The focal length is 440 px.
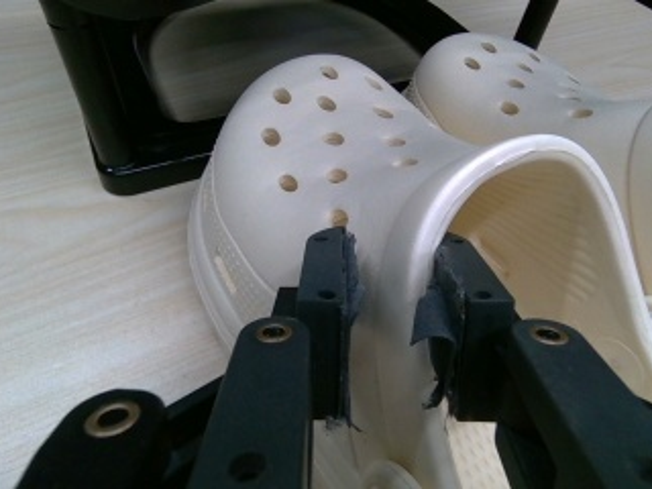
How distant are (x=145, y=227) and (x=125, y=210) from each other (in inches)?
0.58

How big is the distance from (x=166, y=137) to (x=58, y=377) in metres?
0.116

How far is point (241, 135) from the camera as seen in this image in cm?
16.3

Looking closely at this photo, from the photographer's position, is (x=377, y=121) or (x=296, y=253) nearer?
(x=296, y=253)

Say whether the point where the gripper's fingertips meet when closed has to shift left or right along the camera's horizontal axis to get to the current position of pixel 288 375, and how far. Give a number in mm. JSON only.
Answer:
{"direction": "left", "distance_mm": 21}

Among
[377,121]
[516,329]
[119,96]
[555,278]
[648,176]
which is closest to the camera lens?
[516,329]

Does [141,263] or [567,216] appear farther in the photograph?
[141,263]

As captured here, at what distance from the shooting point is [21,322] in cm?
17.2

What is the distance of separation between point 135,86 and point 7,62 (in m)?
0.094

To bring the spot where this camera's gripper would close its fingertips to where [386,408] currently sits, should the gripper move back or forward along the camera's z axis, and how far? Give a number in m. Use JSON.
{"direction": "back", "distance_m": 0.025}

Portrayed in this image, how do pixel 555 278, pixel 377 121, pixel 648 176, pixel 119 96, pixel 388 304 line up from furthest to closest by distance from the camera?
pixel 119 96, pixel 377 121, pixel 555 278, pixel 648 176, pixel 388 304

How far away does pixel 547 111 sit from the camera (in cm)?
16.9

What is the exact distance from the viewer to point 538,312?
0.154 meters

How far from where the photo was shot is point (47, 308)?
0.579 feet

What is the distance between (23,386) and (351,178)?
0.135 m

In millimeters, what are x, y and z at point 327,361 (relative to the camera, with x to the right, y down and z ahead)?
(0, 20, 77)

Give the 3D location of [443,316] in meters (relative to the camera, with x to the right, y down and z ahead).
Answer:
(0.022, 0.013, 0.081)

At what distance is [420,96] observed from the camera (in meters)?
0.207

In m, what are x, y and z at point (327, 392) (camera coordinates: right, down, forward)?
(0.000, 0.026, 0.078)

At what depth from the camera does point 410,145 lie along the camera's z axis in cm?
14.6

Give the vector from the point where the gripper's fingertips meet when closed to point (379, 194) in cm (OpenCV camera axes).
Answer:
(-0.1, -2.1, 0.4)

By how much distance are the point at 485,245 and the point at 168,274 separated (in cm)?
13.1

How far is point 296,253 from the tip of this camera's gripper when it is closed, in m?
0.027

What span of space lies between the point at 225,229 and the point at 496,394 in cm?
10.0

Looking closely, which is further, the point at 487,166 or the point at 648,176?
the point at 648,176

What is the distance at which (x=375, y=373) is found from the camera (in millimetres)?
91

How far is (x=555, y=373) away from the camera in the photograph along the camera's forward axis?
6.0 centimetres
